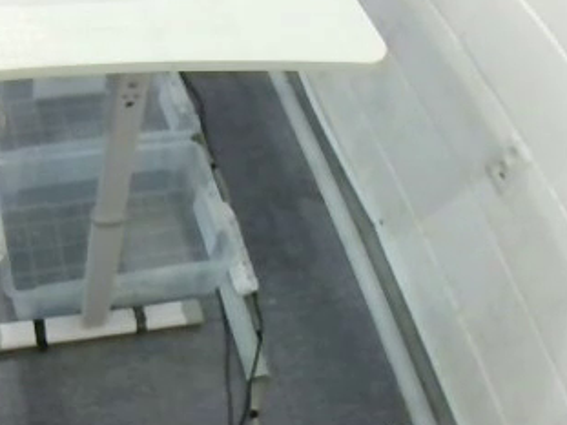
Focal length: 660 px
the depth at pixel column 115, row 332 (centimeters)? 142.3 centimeters
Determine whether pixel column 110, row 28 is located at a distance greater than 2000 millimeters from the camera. No
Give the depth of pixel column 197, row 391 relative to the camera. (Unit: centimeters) 140.6 centimeters
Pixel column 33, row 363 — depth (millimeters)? 1330 millimeters
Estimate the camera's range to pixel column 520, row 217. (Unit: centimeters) 126.6 centimeters
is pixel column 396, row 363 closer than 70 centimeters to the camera No
